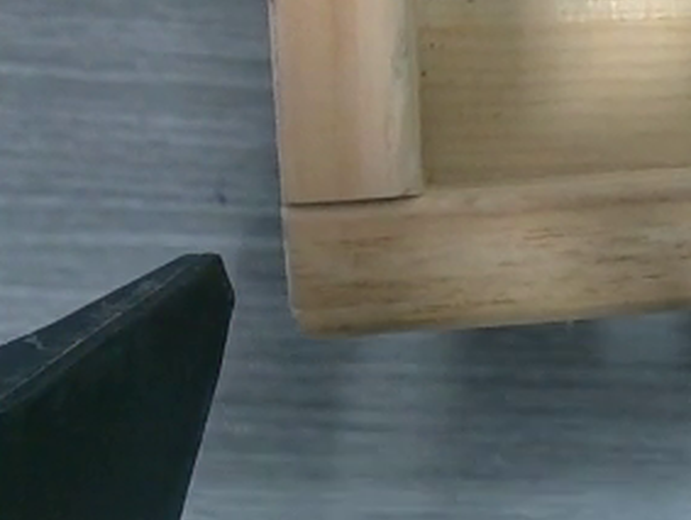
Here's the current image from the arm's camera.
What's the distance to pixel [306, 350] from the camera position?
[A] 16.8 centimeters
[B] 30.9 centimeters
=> A
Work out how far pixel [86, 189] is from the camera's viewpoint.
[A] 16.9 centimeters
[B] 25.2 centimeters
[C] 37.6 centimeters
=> A
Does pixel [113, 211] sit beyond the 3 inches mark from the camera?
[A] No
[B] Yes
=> B
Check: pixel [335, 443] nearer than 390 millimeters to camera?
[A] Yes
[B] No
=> A
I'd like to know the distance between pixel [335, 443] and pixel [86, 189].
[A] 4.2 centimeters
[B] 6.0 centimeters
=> B
